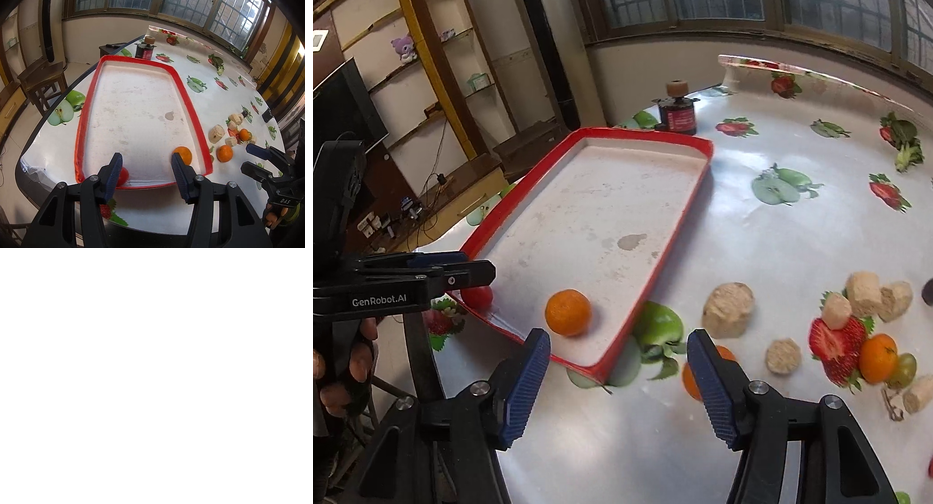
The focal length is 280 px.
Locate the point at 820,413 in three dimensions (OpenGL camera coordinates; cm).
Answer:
(6.3, -5.0, -5.9)

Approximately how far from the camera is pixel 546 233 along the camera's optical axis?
289mm

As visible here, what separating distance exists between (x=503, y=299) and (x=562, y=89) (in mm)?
1861

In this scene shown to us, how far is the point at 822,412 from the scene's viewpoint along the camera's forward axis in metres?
0.058

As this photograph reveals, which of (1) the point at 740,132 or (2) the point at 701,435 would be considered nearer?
(2) the point at 701,435

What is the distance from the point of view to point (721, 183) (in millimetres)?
301

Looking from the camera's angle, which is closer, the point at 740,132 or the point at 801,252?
the point at 801,252

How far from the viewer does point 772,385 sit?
0.149 meters

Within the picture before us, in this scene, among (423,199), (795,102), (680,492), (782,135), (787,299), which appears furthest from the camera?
(423,199)

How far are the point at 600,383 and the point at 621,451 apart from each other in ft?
0.163

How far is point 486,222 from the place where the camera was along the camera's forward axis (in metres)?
0.286

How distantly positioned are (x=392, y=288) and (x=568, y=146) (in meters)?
0.326

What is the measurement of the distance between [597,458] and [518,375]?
0.111 meters

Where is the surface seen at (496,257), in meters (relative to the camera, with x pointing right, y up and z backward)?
(-0.140, -0.005, -0.282)

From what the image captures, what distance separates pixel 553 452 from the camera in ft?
0.479

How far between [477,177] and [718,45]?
1.624m

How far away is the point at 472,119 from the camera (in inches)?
62.34

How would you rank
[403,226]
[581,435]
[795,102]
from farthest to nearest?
[403,226], [795,102], [581,435]

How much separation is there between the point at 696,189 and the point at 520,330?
20.6cm

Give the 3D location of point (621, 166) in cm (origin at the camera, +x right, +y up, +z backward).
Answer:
(-0.1, 11.0, -34.6)

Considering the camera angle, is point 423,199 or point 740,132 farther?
point 423,199

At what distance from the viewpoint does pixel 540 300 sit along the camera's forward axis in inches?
9.19

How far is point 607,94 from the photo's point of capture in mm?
1943
